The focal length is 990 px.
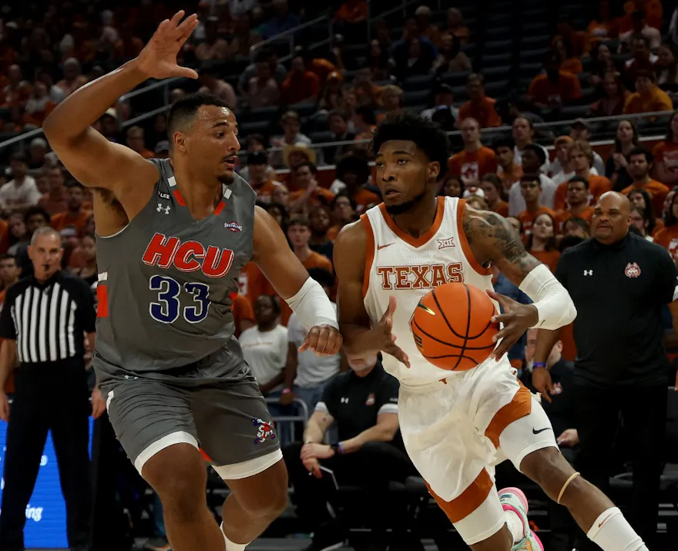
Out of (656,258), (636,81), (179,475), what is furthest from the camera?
(636,81)

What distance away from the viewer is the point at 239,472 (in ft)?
15.5

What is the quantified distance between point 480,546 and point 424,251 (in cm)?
144

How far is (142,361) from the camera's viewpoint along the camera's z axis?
449 centimetres

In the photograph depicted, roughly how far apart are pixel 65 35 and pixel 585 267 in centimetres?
1456

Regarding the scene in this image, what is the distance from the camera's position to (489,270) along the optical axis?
15.7 ft

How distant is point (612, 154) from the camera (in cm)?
1008

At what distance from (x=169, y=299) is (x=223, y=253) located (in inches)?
12.9

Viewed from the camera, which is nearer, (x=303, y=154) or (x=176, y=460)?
(x=176, y=460)

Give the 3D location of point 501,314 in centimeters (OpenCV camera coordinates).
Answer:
(69, 17, 424)

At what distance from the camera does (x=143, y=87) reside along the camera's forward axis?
16625mm

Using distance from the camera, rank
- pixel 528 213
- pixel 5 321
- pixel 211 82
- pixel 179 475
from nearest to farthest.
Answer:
pixel 179 475 < pixel 5 321 < pixel 528 213 < pixel 211 82

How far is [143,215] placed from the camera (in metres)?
4.48

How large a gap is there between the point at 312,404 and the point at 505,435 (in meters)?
4.24

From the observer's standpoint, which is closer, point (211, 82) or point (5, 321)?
point (5, 321)

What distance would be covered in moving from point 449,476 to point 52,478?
14.4 feet

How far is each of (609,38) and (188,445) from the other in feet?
36.6

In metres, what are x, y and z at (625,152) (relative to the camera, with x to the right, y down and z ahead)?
(2.89, -1.23, 10.00)

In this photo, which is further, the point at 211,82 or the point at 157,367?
the point at 211,82

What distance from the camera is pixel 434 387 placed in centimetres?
473

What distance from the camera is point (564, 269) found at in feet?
22.8

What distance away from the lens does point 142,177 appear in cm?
450

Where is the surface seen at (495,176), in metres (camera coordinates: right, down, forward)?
(1.56, -0.98, 9.90)
